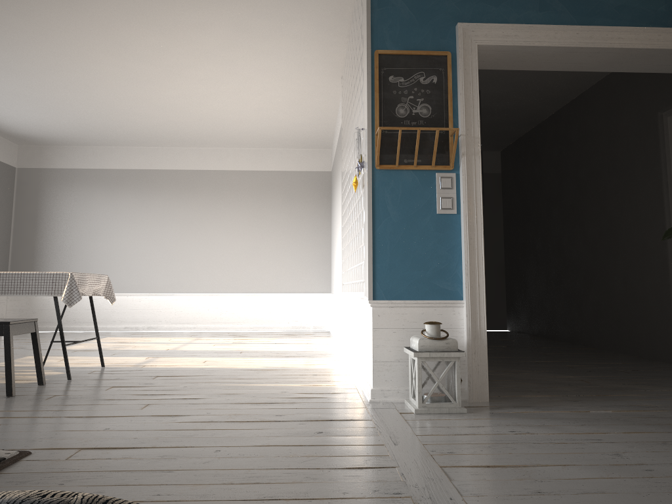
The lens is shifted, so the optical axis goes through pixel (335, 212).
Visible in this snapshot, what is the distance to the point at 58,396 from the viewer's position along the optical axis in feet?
11.9

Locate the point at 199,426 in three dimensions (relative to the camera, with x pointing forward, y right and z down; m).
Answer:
(2.83, -0.66, 1.04)

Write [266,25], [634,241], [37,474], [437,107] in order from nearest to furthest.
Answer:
[37,474], [437,107], [266,25], [634,241]

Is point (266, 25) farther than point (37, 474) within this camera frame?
Yes

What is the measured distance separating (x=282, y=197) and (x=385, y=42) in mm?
6077

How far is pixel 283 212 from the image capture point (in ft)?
31.5

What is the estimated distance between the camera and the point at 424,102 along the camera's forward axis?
369cm

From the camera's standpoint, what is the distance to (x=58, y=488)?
1.94 meters

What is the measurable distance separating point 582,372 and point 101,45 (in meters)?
5.24

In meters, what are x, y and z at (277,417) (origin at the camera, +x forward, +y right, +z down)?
(3.01, -0.30, 1.07)

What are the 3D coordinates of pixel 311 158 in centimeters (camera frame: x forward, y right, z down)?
(975, -41, -90)

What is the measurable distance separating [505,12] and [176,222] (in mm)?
6953

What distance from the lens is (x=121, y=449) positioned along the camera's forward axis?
95.5 inches

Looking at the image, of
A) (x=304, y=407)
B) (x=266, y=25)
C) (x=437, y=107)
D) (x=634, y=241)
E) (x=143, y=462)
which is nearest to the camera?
(x=143, y=462)

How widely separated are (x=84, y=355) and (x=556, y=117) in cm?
634

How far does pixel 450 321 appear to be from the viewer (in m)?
3.52

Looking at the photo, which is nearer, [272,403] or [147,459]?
[147,459]

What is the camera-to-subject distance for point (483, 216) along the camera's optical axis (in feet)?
32.0

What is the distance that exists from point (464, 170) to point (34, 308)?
810 cm

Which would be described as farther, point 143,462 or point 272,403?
point 272,403

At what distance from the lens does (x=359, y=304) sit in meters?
4.37

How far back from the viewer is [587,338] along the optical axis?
6.79 m

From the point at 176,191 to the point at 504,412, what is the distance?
7457 millimetres
